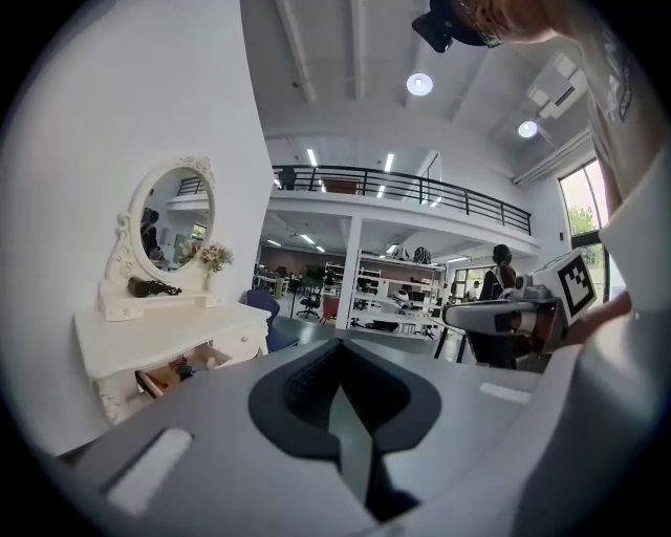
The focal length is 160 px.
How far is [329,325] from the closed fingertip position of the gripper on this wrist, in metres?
3.169

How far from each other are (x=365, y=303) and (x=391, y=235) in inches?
71.64

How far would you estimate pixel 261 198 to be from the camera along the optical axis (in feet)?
4.433

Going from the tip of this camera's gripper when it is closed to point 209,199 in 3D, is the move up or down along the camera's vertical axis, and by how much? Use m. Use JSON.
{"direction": "up", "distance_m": 0.467}

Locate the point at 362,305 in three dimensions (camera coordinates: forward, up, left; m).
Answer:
(3.614, -0.912, -0.581)

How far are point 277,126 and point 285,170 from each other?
1378 mm

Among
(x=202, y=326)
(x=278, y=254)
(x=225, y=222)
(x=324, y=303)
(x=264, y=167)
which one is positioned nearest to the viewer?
(x=202, y=326)

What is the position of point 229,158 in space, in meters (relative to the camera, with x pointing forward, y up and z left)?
(0.820, 0.723, 0.724)

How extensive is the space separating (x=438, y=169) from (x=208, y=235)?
4.794 metres

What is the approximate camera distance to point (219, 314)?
735 mm

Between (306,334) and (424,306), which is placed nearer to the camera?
(306,334)

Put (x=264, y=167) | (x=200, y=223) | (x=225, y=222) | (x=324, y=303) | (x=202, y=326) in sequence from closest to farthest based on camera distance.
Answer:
(x=202, y=326), (x=200, y=223), (x=225, y=222), (x=264, y=167), (x=324, y=303)

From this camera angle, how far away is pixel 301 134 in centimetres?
342.2

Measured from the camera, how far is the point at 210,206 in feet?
2.621

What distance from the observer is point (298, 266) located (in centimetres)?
540.3

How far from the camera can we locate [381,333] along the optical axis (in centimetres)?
304.7

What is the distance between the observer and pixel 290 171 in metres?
3.479

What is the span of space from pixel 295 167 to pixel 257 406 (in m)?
4.367

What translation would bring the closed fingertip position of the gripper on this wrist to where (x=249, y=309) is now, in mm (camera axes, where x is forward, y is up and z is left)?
(836, -231, 587)

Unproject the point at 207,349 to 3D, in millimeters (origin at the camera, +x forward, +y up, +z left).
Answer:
(492, -337, 527)

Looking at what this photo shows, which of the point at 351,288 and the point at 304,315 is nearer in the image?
the point at 351,288

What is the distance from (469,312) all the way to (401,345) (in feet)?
9.152

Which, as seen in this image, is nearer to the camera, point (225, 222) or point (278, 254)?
point (225, 222)

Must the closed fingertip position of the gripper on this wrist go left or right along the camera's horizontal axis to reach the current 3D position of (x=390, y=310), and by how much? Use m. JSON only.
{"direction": "right", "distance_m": 1.185}

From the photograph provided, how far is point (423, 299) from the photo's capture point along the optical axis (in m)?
3.318

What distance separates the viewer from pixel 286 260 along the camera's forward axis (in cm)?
547.6

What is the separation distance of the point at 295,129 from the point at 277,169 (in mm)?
1174
